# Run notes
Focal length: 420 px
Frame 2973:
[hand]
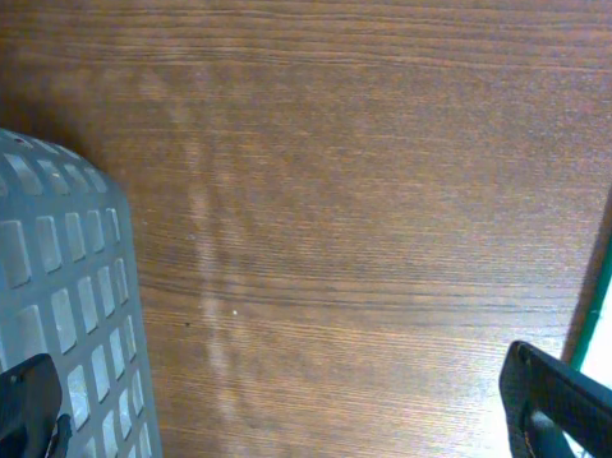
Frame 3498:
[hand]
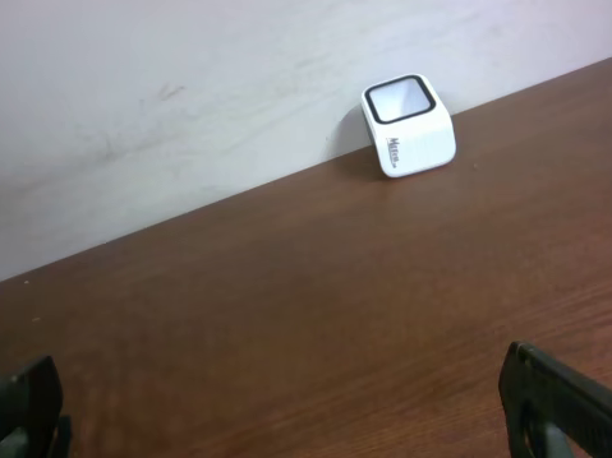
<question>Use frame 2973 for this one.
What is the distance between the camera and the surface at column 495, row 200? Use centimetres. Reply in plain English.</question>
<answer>By my estimate, the surface at column 495, row 200 is 28.0 cm from the camera.</answer>
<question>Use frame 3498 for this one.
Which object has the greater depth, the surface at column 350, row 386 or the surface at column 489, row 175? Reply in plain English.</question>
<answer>As for the surface at column 350, row 386 and the surface at column 489, row 175, the farther away is the surface at column 489, row 175.</answer>
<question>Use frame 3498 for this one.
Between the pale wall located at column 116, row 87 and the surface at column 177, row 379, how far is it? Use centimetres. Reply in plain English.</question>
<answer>A string stretched from the surface at column 177, row 379 to the pale wall located at column 116, row 87 would measure 40.2 cm.</answer>
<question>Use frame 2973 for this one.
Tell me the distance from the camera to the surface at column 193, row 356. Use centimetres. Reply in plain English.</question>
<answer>Measured from the camera, the surface at column 193, row 356 is 30.5 cm away.</answer>
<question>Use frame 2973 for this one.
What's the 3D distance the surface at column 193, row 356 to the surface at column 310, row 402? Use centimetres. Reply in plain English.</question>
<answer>The surface at column 310, row 402 lies at a distance from the surface at column 193, row 356 of about 9.3 cm.</answer>
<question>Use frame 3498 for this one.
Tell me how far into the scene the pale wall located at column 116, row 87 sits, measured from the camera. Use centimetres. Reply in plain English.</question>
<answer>The pale wall located at column 116, row 87 lies at roughly 53.6 cm from the camera.</answer>
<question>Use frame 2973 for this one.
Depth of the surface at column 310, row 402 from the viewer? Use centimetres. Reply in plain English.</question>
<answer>From the lens, the surface at column 310, row 402 is about 30.5 cm away.</answer>
